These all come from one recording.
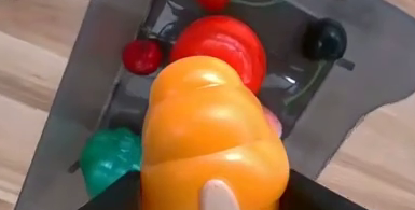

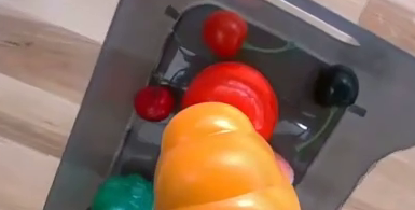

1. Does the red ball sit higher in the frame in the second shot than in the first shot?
No.
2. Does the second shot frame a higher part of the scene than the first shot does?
Yes.
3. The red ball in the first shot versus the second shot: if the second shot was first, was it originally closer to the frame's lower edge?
Yes.
